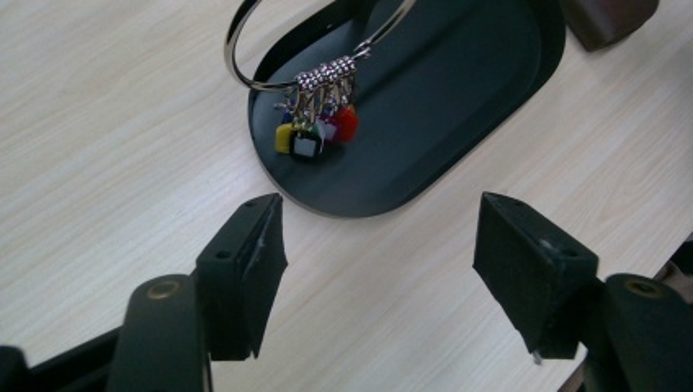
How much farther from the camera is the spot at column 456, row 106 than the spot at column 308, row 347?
47mm

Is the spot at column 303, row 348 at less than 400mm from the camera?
yes

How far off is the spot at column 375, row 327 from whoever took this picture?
270mm

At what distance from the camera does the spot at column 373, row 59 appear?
297mm

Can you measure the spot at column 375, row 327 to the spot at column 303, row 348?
56mm

